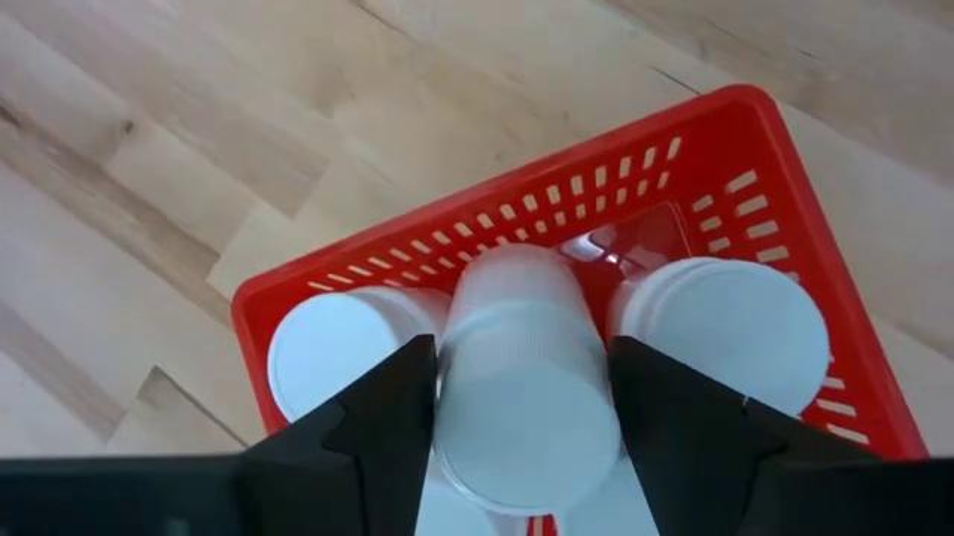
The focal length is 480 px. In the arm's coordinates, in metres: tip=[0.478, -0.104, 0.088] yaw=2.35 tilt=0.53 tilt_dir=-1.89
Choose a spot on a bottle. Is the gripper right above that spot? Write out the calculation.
Bottle: pixel (525, 390)
Spot straight below the gripper: (525, 357)
Offset right in the picture ≈ 0.004 m
Offset up in the picture ≈ -0.004 m
Picture right, in the arm's axes = (cos(yaw), sin(yaw)) = (cos(2.35), sin(2.35)) = (-0.703, 0.711)
Picture up, in the arm's axes = (-sin(yaw), cos(yaw)) = (-0.711, -0.703)
Move = offset right × picture right + offset up × picture up = 0.004 × (-0.703, 0.711) + (-0.004) × (-0.711, -0.703) = (0.000, 0.006) m
Target = tip + move = (0.478, -0.104) + (0.000, 0.006) = (0.478, -0.098) m
Length of the move = √(0.000² + 0.006²) = 0.006 m
Lined up (within 0.02 m)? 0.006 < 0.02, so yes
